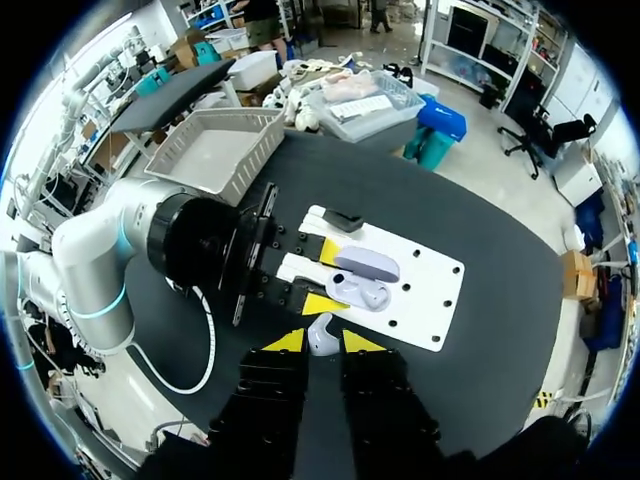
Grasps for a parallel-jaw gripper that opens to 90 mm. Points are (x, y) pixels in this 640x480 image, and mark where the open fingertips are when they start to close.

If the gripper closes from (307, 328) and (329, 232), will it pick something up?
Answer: No

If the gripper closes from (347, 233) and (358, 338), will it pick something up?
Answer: Yes

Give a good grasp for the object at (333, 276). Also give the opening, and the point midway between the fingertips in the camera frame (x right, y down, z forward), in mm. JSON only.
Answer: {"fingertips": [[321, 264], [398, 310]], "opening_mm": 72, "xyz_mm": [28, 28, 161]}

